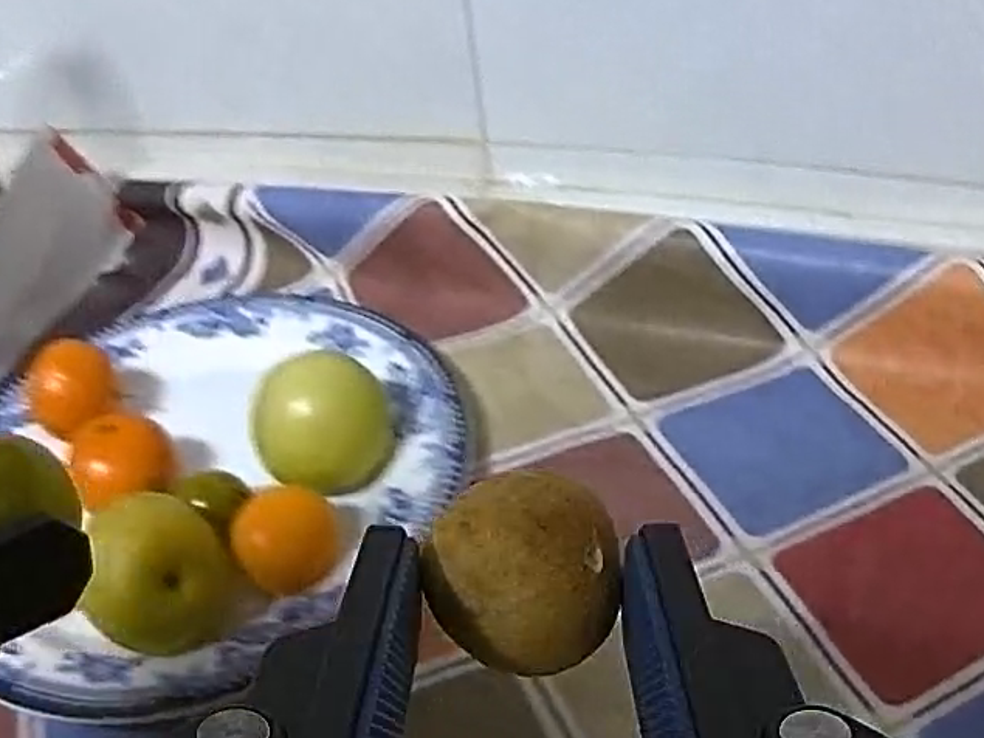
Set the gripper width for the big yellow-green fruit at pixel <321, 420>: how wide is it?
I'd put it at 0.047 m.
The brown-yellow fruit at pixel <519, 568> from the blue-patterned plate at pixel <192, 365>, distance?
Around 0.306 m, point to point.
If I'm looking through this camera, how far away is the blue-patterned plate?
It's roughly 0.386 m from the lens.
Depth of the brown-yellow fruit at pixel <519, 568> from the viewer?
Depth: 0.113 m.
